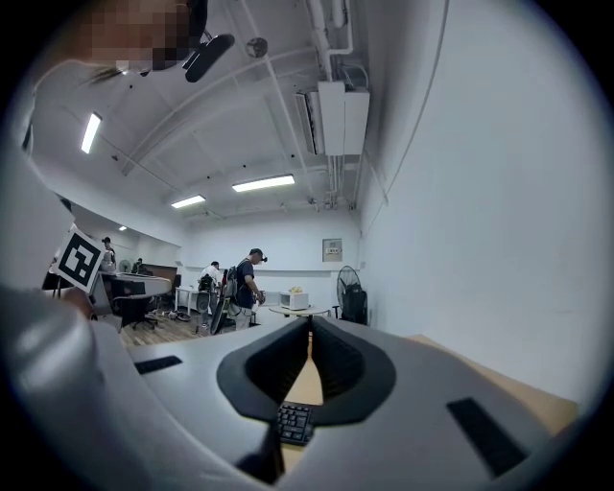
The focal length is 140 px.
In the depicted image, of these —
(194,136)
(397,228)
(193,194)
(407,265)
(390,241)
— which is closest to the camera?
(407,265)

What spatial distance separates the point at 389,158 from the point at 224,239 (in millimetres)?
4285

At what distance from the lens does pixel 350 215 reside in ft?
11.239

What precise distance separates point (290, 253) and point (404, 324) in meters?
2.744

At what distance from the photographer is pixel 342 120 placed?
1312 millimetres

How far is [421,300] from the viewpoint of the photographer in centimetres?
85.3

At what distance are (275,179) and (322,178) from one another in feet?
3.264

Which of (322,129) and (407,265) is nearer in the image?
(407,265)

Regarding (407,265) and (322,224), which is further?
(322,224)

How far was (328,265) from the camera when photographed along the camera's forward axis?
3201 millimetres

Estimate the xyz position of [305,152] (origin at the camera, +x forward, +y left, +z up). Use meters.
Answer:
(2.244, 0.062, 1.588)

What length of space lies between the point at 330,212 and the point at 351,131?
2162 mm

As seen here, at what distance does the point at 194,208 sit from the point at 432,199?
17.658 feet

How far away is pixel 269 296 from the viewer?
2175 mm

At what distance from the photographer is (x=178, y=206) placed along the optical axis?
2.818m

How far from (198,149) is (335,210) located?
3282 mm

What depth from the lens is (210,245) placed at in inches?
154.33

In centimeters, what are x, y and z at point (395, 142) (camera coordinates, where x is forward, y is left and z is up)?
(110.3, -83.3, 99.4)

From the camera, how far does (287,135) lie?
2030mm

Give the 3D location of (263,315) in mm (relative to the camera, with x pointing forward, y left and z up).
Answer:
(3211, 1099, -1671)

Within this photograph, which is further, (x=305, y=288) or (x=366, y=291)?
(x=305, y=288)

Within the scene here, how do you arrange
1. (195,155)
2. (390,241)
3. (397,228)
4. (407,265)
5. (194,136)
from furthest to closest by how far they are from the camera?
(195,155) → (194,136) → (390,241) → (397,228) → (407,265)

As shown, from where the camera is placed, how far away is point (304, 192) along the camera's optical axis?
3.225 metres
